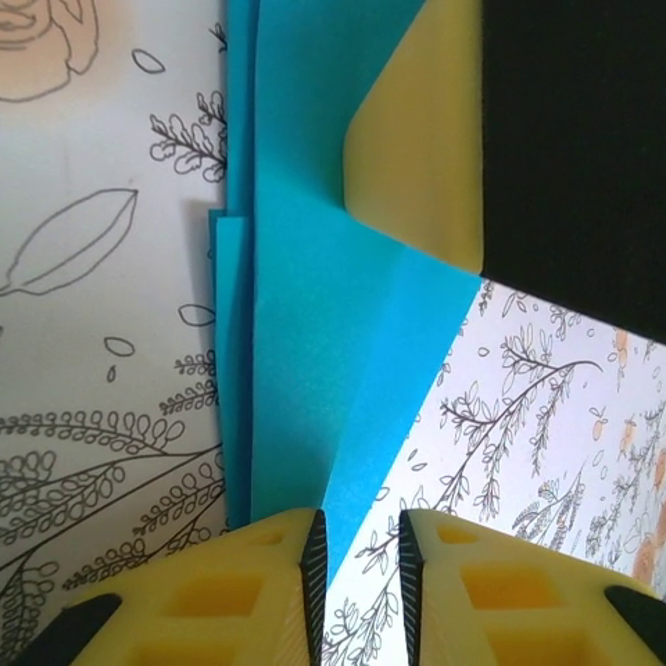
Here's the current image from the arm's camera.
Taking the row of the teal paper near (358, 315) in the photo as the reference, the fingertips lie below it.
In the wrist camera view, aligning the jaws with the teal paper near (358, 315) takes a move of 0.001 m left and 0.029 m up.
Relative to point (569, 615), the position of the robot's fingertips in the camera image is higher.
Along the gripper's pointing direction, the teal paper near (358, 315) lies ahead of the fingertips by 0.027 m.
